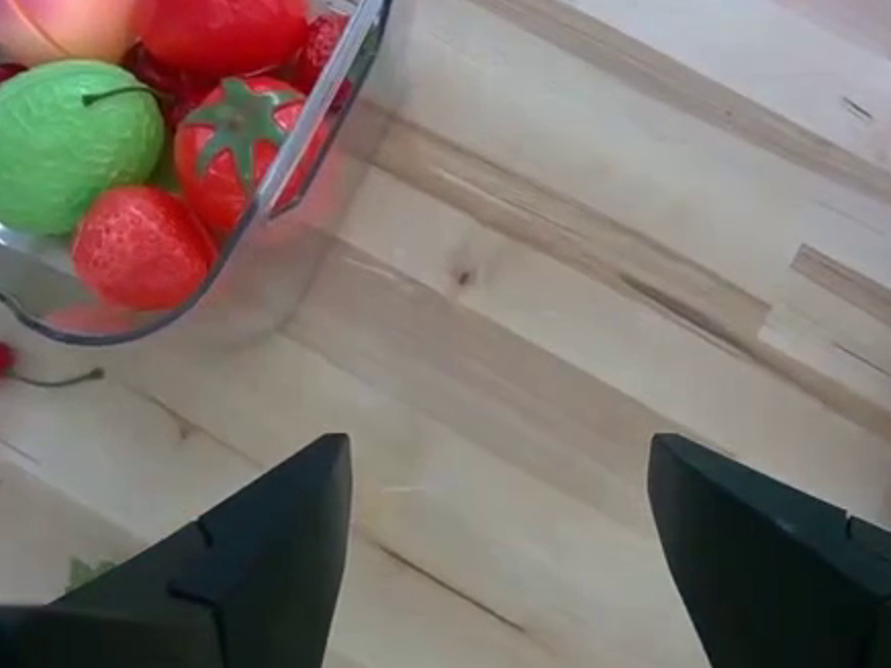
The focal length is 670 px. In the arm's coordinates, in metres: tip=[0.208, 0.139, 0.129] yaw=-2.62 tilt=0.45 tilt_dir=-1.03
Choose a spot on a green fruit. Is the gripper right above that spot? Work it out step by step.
Green fruit: at (45, 144)
Going straight down, the gripper lands at: (487, 433)
Error right in the picture ≈ -0.144 m
Error up in the picture ≈ 0.095 m
Picture right, in the arm's axes = (cos(yaw), sin(yaw)) = (cos(-2.62), sin(-2.62)) = (-0.867, -0.498)
Picture up, in the arm's axes = (-sin(yaw), cos(yaw)) = (0.498, -0.867)
Move = error right × picture right + error up × picture up = -0.144 × (-0.867, -0.498) + 0.095 × (0.498, -0.867) = (0.172, -0.011) m
New position = tip + move = (0.208, 0.139) + (0.172, -0.011) = (0.380, 0.128) m
Distance to move = √(0.172² + (-0.011)²) = 0.172 m
Lined up (within 0.02 m)? 0.172 ≥ 0.02, so no
